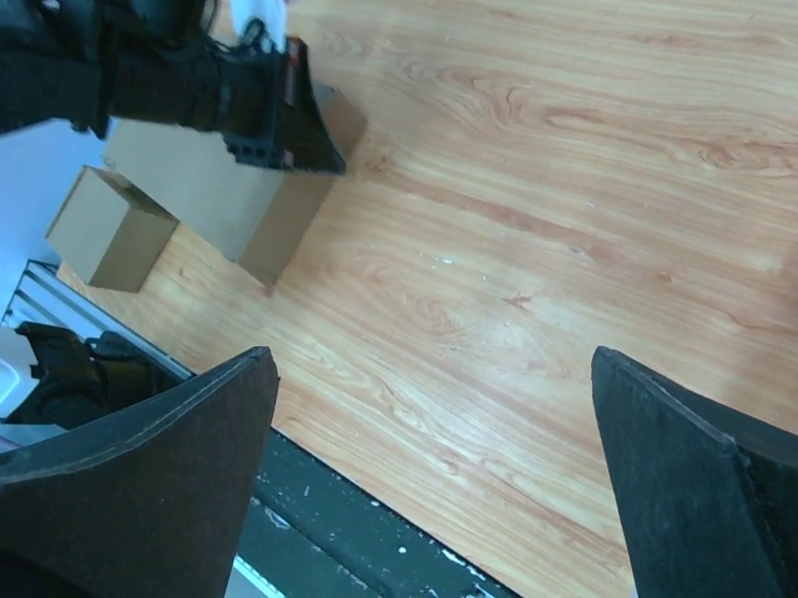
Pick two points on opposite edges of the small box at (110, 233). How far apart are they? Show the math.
True size ≈ 11.9 cm
Endpoints: (63, 206), (155, 260)
Size in pixels = √((155 - 63)² + (260 - 206)²) = 107 px
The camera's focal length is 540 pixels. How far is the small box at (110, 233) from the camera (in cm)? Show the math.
Distance from the camera = focal length × true size / size in pixels = 540 × 11.9 / 107 = 60.1 cm
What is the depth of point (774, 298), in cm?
36.4
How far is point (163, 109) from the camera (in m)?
0.343
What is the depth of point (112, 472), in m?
0.075
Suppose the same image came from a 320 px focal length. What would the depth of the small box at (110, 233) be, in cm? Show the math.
Distance from the camera = focal length × true size / size in pixels = 320 × 11.9 / 107 = 35.6 cm
